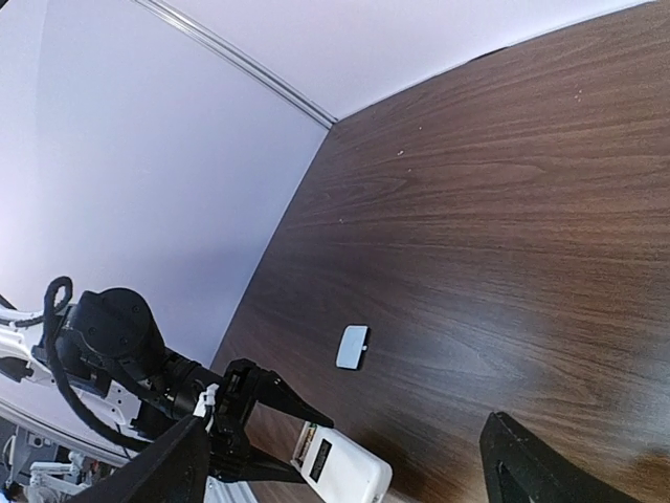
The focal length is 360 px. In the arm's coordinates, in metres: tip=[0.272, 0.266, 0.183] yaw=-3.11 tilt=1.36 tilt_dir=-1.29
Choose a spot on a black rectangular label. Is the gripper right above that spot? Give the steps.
Black rectangular label: pixel (325, 450)
Spot straight below the gripper: (552, 466)
Gap right in the picture ≈ -0.158 m
Gap up in the picture ≈ 0.052 m
Picture right, in the arm's axes = (cos(yaw), sin(yaw)) = (cos(-3.11), sin(-3.11)) = (-1.000, -0.032)
Picture up, in the arm's axes = (-sin(yaw), cos(yaw)) = (0.032, -1.000)
Move = gap right × picture right + gap up × picture up = -0.158 × (-1.000, -0.032) + 0.052 × (0.032, -1.000) = (0.160, -0.047) m
New position = tip + move = (0.272, 0.266) + (0.160, -0.047) = (0.432, 0.219) m
Length of the move = √(0.160² + (-0.047)²) = 0.167 m
Lined up (within 0.02 m)? 0.167 ≥ 0.02, so no
